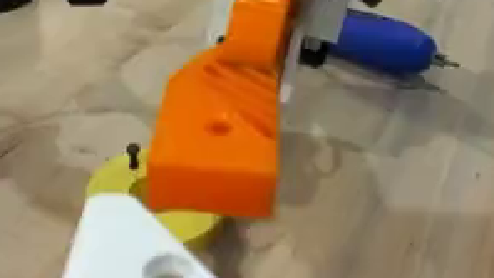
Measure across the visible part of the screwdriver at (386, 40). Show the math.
Actual size ≈ 4.8 cm
Opposite edges: (378, 70), (393, 19)
Apparent size = √((393 − 378)² + (70 − 19)²) = 53 px
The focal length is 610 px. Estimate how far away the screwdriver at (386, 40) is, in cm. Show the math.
Depth = focal length × actual size ÷ apparent size = 610 × 4.8 ÷ 53 = 55.2 cm
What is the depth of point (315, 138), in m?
0.475
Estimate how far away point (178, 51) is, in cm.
56.6
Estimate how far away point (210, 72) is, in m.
0.224
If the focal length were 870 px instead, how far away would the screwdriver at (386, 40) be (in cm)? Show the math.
Depth = focal length × actual size ÷ apparent size = 870 × 4.8 ÷ 53 = 78.8 cm
